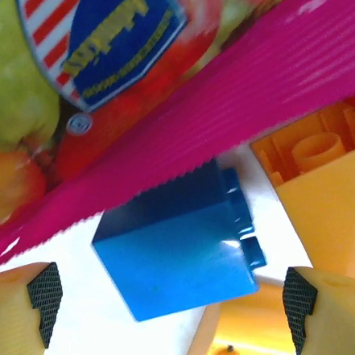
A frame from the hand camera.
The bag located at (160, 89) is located 6 cm from the end effector's fingertips.
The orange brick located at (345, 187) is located 5 cm from the end effector's fingertips.
